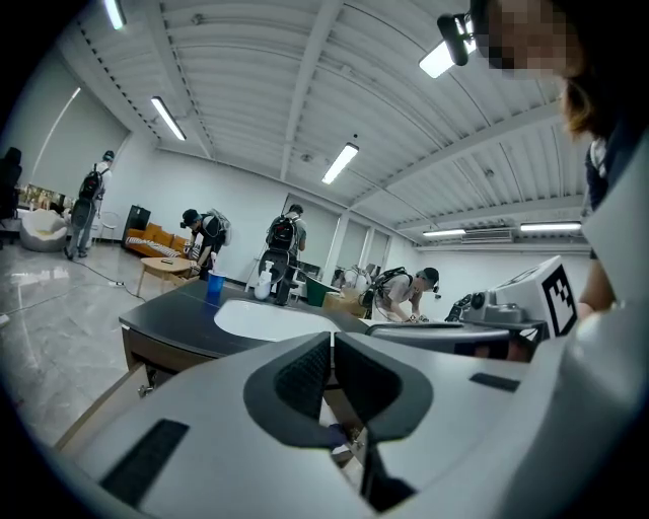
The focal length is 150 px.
Which has the larger depth value, the point at (x=246, y=161) or the point at (x=330, y=171)? Return JSON. -> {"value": "point at (x=246, y=161)"}
Need depth of the point at (x=365, y=161) from the camera. Answer in feet. Return JSON. -> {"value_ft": 7.8}
what is distance of the point at (x=216, y=193) to the camera
Answer in feet. Return JSON. -> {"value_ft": 9.9}
I'd like the distance from the camera to the point at (x=226, y=313). Answer in feet. Return JSON. -> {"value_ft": 1.3}
the camera and the point at (x=303, y=178) less than 5 feet apart? Return JSON. -> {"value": false}
Say the depth of the point at (x=249, y=287). Answer in feet. Return JSON. -> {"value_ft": 10.4}
I want to know how far the point at (x=330, y=171) is from the point at (x=226, y=313). Answer in feet. Return JSON. -> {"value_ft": 8.7}
